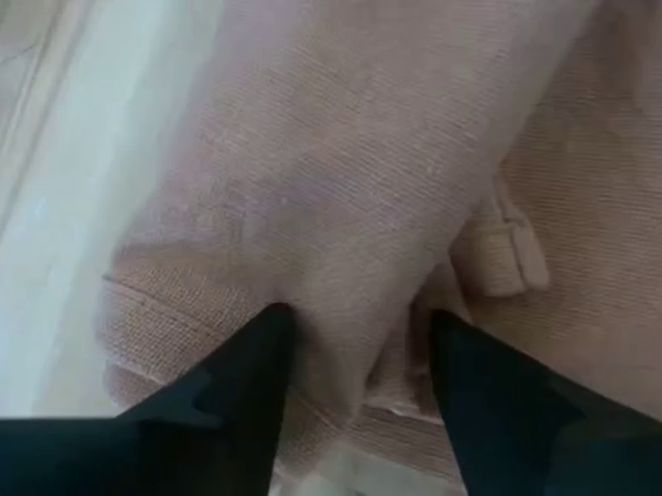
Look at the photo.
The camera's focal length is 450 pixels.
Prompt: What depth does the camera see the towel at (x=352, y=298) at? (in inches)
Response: approximately 3.8in

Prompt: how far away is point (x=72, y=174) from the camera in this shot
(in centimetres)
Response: approximately 14.8cm

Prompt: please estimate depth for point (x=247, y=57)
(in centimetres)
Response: approximately 11.3cm

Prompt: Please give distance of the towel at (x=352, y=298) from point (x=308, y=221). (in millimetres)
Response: approximately 20mm

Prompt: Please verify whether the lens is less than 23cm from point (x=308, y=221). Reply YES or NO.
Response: YES

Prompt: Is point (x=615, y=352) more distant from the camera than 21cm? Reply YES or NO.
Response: NO

